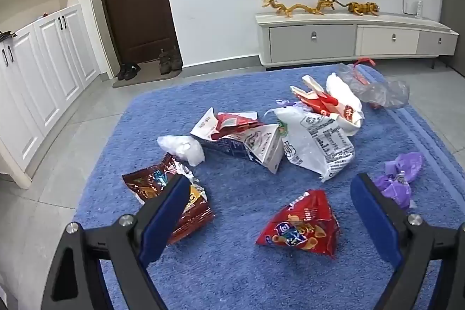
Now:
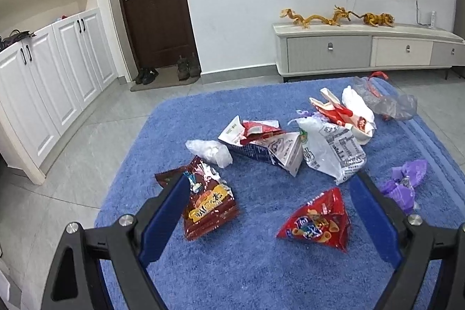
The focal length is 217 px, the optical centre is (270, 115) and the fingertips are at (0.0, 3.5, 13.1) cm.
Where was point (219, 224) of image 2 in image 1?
[193, 229]
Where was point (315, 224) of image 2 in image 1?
[299, 230]
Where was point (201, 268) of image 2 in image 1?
[175, 278]
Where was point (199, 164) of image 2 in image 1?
[171, 162]
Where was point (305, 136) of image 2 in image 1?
[284, 128]
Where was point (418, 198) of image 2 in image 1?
[413, 194]
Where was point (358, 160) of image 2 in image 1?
[346, 154]
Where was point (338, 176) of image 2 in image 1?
[323, 172]
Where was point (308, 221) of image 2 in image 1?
[289, 227]
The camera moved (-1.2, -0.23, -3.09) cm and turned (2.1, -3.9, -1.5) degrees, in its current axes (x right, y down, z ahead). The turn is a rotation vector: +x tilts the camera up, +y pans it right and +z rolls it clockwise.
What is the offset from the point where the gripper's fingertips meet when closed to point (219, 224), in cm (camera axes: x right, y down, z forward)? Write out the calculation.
Match in image 1: (193, 229)
Lens distortion: too large to triangulate
Depth ≈ 21.5 cm
Right of the camera ≈ -5.6 cm
Down from the camera ≈ 12.1 cm
Offset = (right, down, depth) − fingertips = (-5.6, 12.1, 21.5) − (0.0, 3.5, 13.1) = (-5.6, 8.6, 8.4) cm
Between the fingers? no
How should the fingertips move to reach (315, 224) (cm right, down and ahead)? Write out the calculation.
Match in image 1: (299, 230)
Lens distortion: noticeable, but triangulation still works here
Corrected for the turn = (299, 230) rotated by (-2.1, 3.9, 1.5) degrees = (312, 243)
Disparity in y = 243 − 224 = 19 px
Pixels from centre = 243 − 115 = 128 px
Depth = (focal length × move down − pixels from centre × move ahead) ÷ disparity = (217 × (-0.23) − 128 × (-3.09)) ÷ 19 = (-49.91 − (-395.52)) ÷ 19 = 345.61 ÷ 19 = 18.2 cm
Right of the camera ≈ 4.3 cm
Down from the camera ≈ 10.3 cm
Offset = (right, down, depth) − fingertips = (4.3, 10.3, 18.2) − (0.0, 3.5, 13.1) = (4.3, 6.8, 5.1) cm
Between the fingers? no
